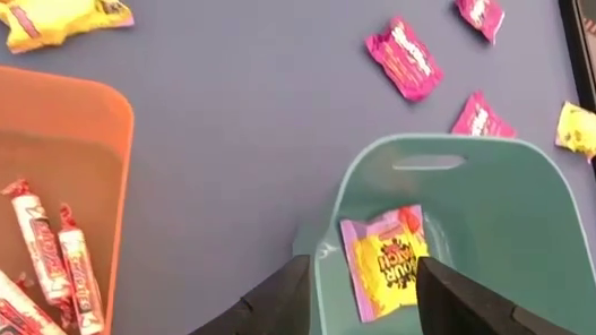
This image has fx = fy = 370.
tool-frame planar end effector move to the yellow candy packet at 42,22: 195 mm to the left; 83 mm up
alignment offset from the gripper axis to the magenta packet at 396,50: 52 mm to the right; 72 mm up
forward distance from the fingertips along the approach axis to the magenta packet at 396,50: 305 mm
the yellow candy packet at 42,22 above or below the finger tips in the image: above
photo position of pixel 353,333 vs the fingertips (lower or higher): lower
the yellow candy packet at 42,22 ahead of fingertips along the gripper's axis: 158 mm
